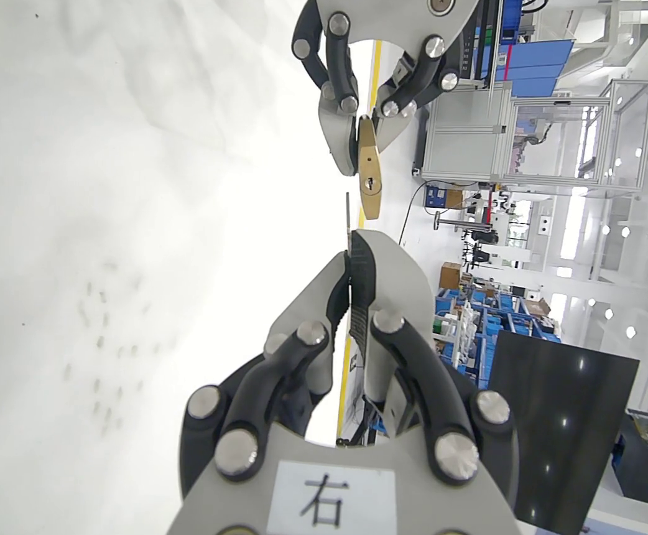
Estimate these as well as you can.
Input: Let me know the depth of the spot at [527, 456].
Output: 193.0 cm or so.
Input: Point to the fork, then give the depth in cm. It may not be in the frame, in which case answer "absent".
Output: absent
